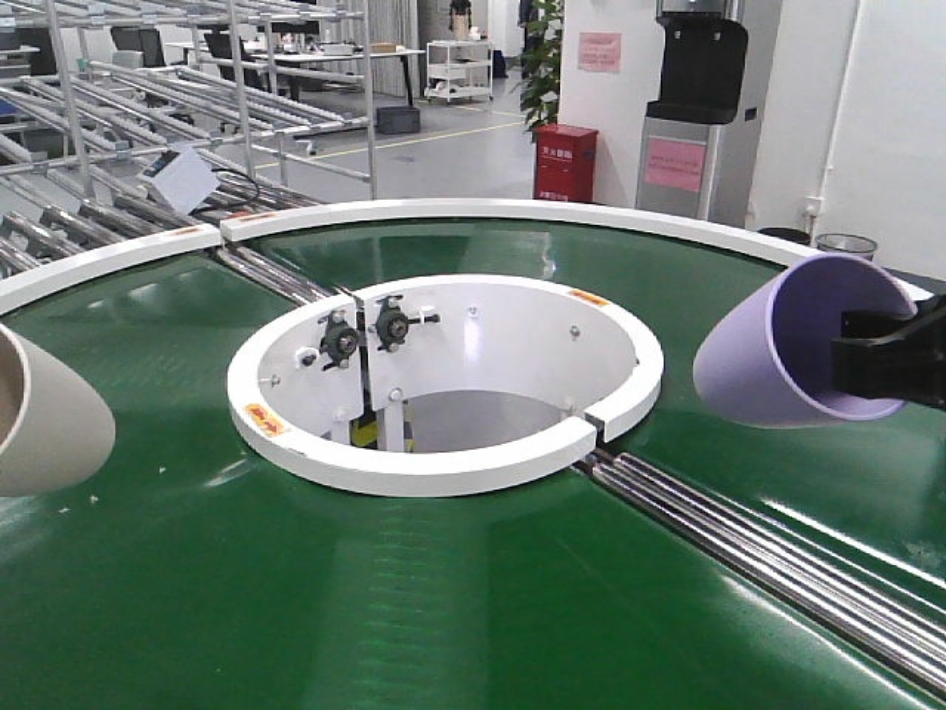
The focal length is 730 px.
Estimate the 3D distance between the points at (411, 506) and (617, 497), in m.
0.24
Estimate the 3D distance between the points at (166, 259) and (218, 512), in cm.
91.5
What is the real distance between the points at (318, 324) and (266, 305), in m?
0.19
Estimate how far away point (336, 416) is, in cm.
129.3
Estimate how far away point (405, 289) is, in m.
1.32
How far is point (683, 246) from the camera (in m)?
1.69
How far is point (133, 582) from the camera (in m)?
0.72
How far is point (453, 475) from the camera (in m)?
0.81
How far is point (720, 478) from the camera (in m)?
0.88
